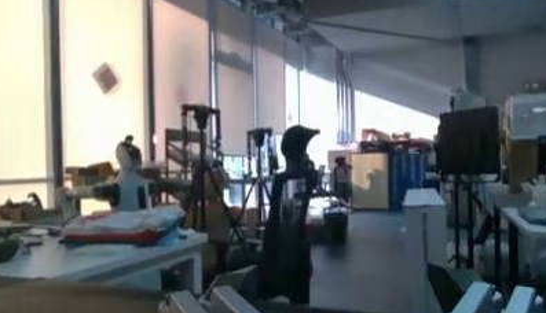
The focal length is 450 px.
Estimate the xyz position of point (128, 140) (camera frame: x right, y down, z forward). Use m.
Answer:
(-0.990, -0.107, 3.271)

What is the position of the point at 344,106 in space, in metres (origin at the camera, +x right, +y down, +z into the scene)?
(1.197, -0.828, 7.466)

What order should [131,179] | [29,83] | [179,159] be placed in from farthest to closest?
1. [179,159]
2. [29,83]
3. [131,179]

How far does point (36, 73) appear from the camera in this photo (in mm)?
4189

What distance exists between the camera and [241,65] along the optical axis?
6803 millimetres

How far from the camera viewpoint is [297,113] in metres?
7.698

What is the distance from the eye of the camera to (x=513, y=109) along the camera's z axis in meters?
6.318

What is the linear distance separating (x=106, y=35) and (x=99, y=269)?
4278 mm

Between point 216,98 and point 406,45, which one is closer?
point 216,98

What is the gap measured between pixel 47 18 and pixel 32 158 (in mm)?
1255

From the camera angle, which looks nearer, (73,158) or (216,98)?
(73,158)

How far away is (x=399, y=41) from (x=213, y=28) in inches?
121.72

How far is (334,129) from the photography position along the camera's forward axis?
752.9 centimetres

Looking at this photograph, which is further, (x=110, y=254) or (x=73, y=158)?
(x=73, y=158)

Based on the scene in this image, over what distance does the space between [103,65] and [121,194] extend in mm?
2169

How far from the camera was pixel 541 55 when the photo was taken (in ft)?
22.339

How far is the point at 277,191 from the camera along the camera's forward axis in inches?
81.05

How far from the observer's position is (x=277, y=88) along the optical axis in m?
7.611

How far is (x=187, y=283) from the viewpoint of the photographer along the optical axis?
1.433 m

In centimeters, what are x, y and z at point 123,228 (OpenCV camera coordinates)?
(-40.4, 19.7, 127.8)

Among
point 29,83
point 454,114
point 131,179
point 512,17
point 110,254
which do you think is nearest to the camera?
point 110,254

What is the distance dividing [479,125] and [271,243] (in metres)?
1.131

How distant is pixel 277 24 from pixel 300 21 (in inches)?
19.09
